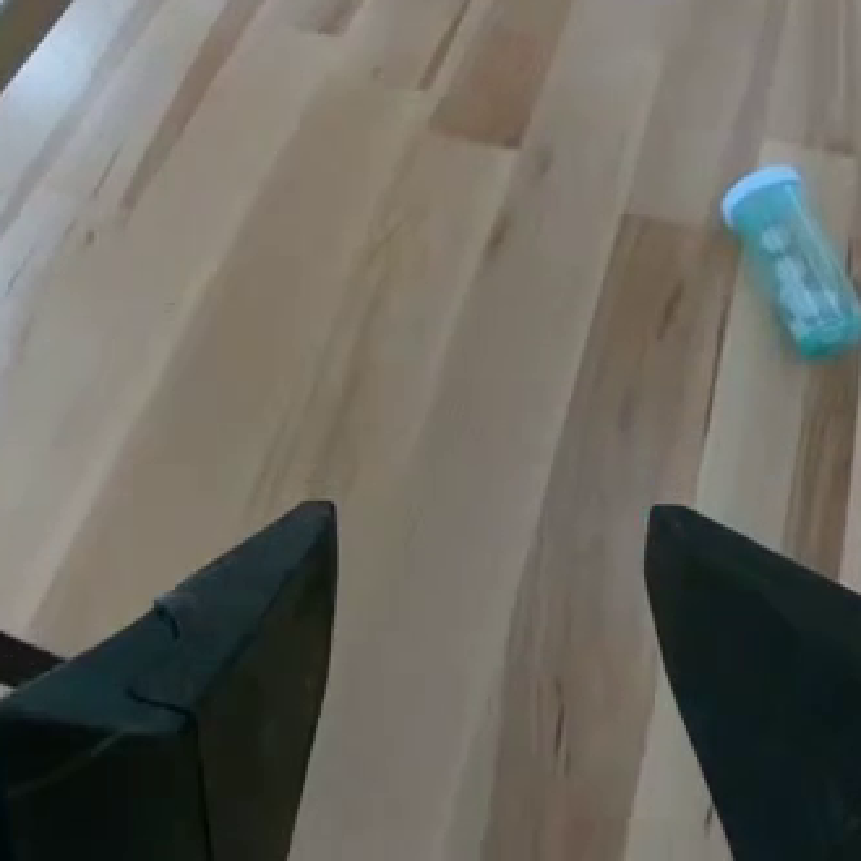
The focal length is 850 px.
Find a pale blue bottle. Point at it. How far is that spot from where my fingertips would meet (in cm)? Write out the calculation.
Where the fingertips would meet: pixel (509, 546), depth ≈ 11.0 cm
Pale blue bottle: pixel (770, 217), depth ≈ 28.6 cm
Ahead = object depth − fingertip depth = 28.6 − 11.0 = 17.6 cm
Right of the fingertips ≈ 10.5 cm
Down from the fingertips ≈ -8.0 cm
Distance = √(ahead² + right² + down²) = √(17.6² + 10.5² + (-8.0)²) = 22.0 cm
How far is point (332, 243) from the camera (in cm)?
31.0
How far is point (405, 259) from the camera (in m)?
0.305
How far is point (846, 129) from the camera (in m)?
0.323
